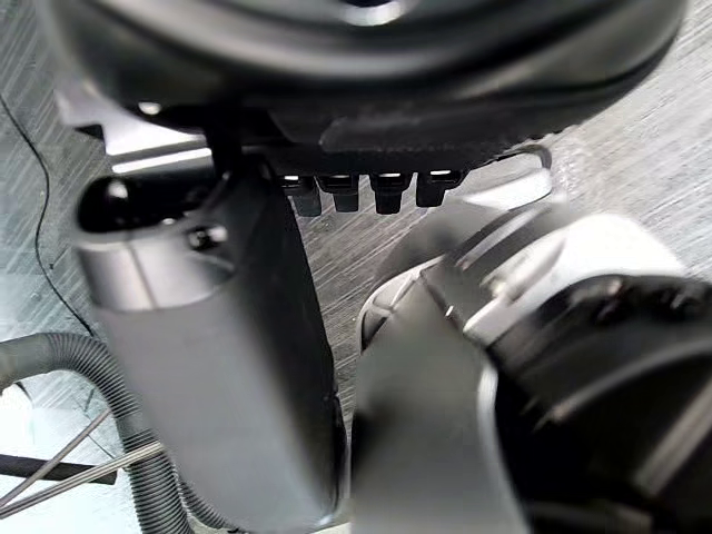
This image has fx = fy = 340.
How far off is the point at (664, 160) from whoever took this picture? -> 48.5 cm
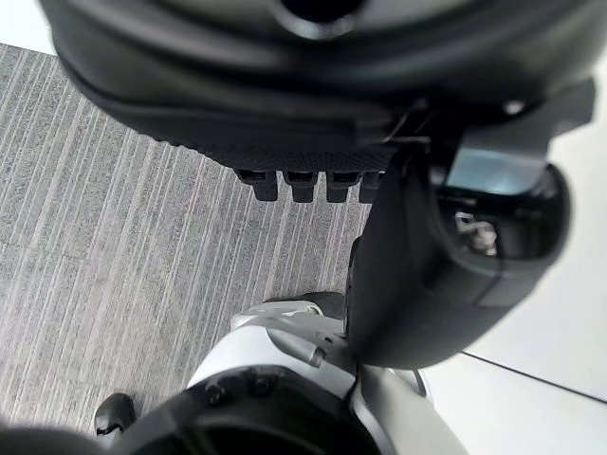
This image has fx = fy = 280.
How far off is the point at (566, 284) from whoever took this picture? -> 27.4 cm
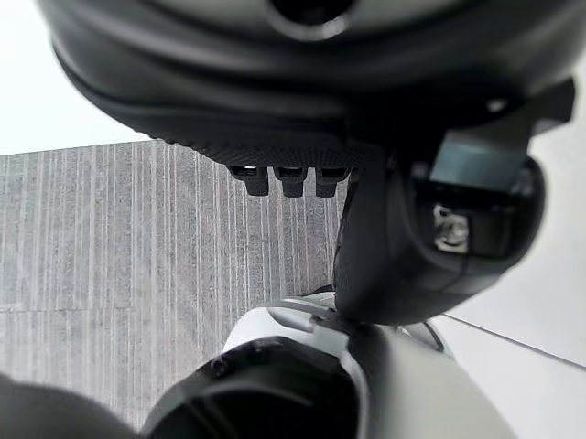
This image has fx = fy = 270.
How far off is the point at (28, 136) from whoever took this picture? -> 63.2 cm
